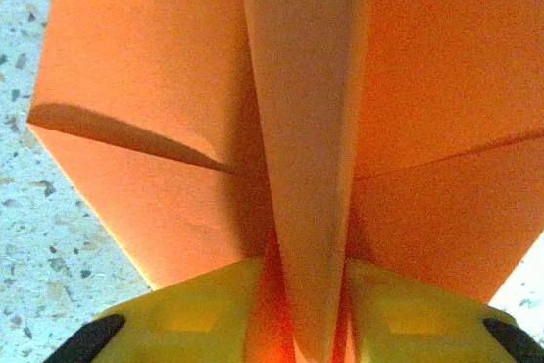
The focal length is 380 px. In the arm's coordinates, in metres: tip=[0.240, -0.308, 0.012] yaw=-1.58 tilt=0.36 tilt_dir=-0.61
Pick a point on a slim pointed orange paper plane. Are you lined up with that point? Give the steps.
Slim pointed orange paper plane: pixel (313, 116)
Where the gripper would land: (302, 278)
Offset right in the picture ≈ -0.003 m
Offset up in the picture ≈ 0.044 m
Picture right, in the arm's axes = (cos(yaw), sin(yaw)) = (cos(-1.58), sin(-1.58)) = (-0.009, -1.000)
Picture up, in the arm's axes = (-sin(yaw), cos(yaw)) = (1.000, -0.009)
Move = offset right × picture right + offset up × picture up = -0.003 × (-0.009, -1.000) + 0.044 × (1.000, -0.009) = (0.044, 0.003) m
New position = tip + move = (0.240, -0.308) + (0.044, 0.003) = (0.284, -0.305) m
Length of the move = √(0.044² + 0.003²) = 0.044 m
Lined up (within 0.02 m)? 0.044 ≥ 0.02, so no
